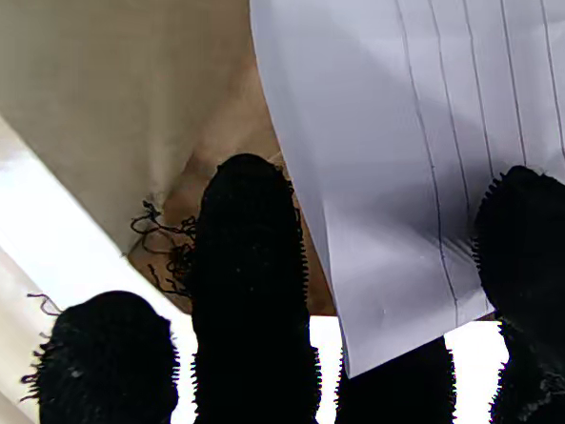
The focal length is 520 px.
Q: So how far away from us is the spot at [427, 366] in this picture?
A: Approx. 0.097 meters.
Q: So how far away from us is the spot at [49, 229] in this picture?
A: Approx. 0.462 meters.
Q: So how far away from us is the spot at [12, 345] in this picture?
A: Approx. 0.479 meters.
